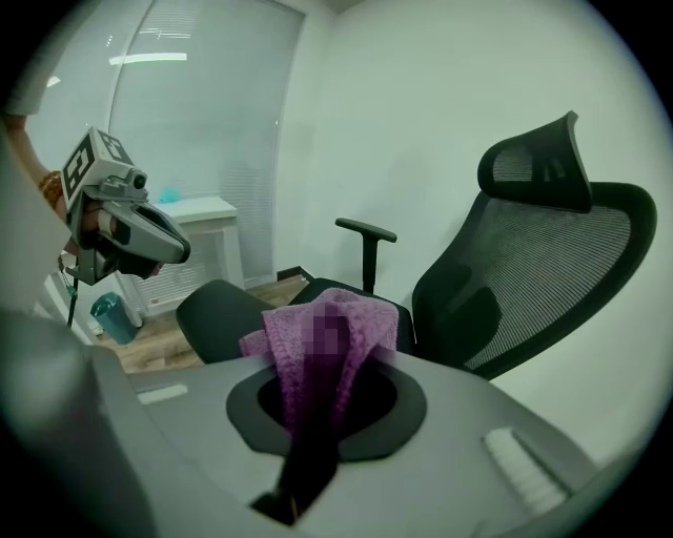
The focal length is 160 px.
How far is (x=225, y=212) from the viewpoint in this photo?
48.6cm

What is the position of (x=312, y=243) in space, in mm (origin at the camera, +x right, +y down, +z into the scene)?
(-194, -201, 1309)

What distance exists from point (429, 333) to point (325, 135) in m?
1.33

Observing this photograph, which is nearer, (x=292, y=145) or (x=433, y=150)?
(x=433, y=150)

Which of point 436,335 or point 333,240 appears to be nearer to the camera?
point 436,335

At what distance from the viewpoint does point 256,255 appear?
1263 millimetres

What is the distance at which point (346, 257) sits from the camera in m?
1.06

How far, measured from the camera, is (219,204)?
0.59 meters

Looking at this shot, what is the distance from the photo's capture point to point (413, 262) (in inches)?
28.50

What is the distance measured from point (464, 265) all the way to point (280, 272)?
4.500 feet

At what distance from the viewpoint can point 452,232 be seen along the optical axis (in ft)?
1.89

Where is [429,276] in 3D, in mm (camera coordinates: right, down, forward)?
(314, 32, 493)

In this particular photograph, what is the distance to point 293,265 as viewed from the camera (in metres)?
1.49

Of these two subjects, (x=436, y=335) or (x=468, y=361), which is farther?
(x=436, y=335)

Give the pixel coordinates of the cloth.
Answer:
(331, 337)

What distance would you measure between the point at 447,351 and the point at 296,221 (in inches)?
51.86

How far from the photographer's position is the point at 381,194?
2.607 ft

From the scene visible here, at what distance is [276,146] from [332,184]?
1.717 feet
